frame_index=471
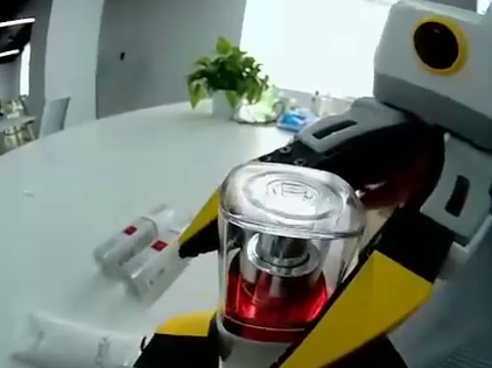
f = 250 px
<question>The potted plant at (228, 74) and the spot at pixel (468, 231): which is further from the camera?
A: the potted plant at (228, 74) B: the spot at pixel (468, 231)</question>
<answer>A</answer>
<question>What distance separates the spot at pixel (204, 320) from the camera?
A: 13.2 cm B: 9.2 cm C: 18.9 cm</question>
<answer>B</answer>
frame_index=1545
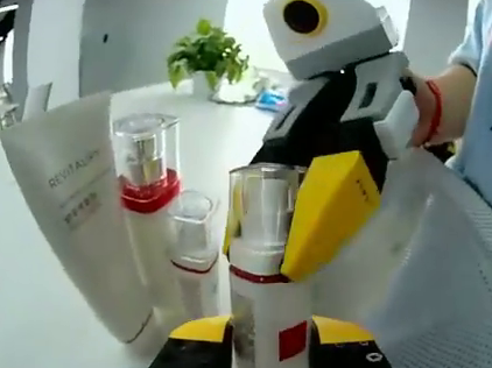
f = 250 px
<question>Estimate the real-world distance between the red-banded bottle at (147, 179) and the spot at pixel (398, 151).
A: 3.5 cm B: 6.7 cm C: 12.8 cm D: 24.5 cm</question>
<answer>C</answer>
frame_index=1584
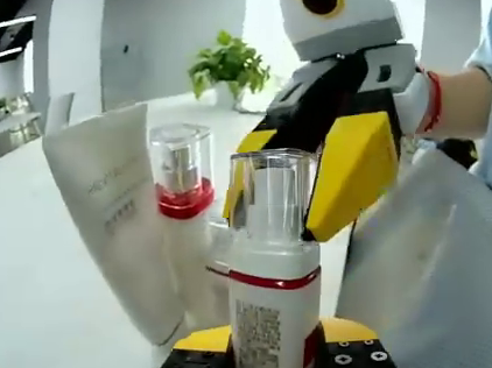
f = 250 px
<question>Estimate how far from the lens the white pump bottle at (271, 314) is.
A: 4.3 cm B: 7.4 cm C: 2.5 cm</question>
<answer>B</answer>
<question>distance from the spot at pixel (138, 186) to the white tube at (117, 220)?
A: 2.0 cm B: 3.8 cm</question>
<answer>A</answer>
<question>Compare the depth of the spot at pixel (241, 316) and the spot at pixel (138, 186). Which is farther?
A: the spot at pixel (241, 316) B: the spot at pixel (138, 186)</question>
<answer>B</answer>
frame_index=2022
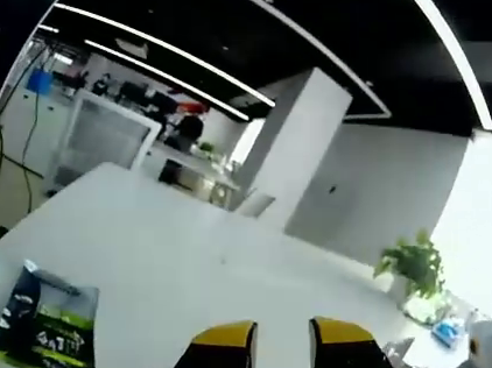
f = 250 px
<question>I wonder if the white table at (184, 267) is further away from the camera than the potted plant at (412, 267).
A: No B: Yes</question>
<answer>A</answer>
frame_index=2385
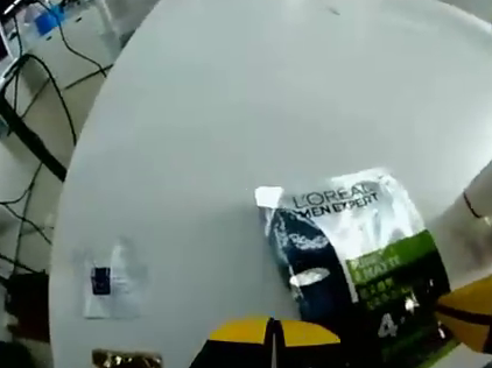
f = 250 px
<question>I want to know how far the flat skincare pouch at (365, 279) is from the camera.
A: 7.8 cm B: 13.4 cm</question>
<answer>B</answer>
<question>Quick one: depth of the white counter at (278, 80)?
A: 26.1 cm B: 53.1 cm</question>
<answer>A</answer>
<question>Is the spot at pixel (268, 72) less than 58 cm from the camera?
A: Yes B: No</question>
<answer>A</answer>
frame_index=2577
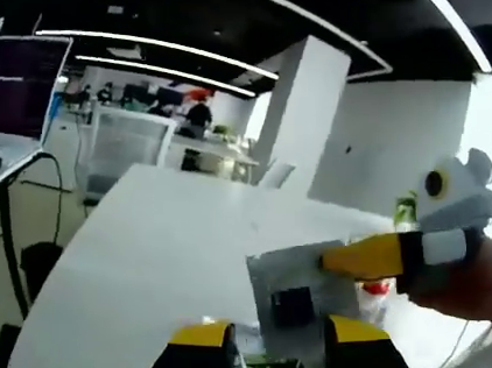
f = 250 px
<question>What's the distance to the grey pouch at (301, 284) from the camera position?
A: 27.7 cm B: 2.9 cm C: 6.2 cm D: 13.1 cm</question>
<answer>D</answer>
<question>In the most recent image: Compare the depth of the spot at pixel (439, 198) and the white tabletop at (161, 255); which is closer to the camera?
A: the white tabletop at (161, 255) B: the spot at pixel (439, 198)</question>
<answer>B</answer>
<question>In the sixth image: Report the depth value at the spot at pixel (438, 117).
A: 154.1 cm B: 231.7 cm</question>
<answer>B</answer>
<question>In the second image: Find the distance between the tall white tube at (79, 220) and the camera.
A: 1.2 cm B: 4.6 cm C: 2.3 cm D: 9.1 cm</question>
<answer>D</answer>
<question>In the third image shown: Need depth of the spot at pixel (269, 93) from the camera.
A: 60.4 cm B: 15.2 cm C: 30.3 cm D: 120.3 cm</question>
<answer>D</answer>
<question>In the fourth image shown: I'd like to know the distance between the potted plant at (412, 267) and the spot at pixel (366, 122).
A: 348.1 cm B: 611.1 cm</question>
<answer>A</answer>
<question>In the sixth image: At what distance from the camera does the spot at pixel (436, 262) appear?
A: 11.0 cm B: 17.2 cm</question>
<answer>A</answer>
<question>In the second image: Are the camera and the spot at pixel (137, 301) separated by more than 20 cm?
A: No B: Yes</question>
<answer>A</answer>
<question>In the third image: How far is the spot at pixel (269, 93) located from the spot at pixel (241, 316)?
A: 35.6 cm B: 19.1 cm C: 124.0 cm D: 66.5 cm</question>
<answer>C</answer>
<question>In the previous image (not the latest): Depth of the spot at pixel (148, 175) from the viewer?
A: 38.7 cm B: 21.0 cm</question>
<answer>B</answer>
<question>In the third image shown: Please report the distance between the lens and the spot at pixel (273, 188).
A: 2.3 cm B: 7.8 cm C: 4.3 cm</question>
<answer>B</answer>
